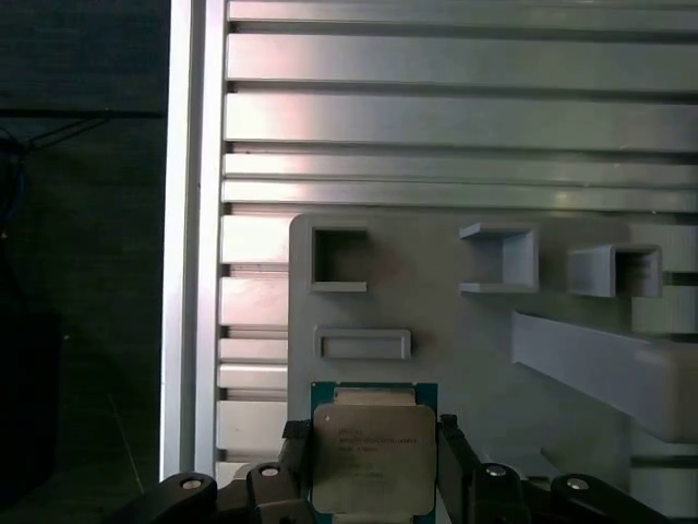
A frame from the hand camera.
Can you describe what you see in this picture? My black gripper is holding a processor chip with a metal lid over a grey fixture plate with several raised holders, which sits on a slotted metal surface.
For this image, determine the depth of pixel 291,268. No need to be exact. Tell me briefly. Looks like 274 millimeters.
please estimate depth for the grey holder tray at 458,360
No need to be exact. Tell me briefly. About 272 millimeters.
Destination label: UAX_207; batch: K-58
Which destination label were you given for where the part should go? The destination label is UAX_207.
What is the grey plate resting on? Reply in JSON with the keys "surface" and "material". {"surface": "slotted table", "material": "metal"}
What's nearer the camera in this picture, the cpu at 371,452 or pixel 309,325? Tell me briefly. The cpu at 371,452, it seems.
Range to pixel 618,149? No need to be exact. Tell me briefly. I'd estimate 282 millimeters.
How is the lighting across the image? Uneven; dark on the left, with glare on the metal
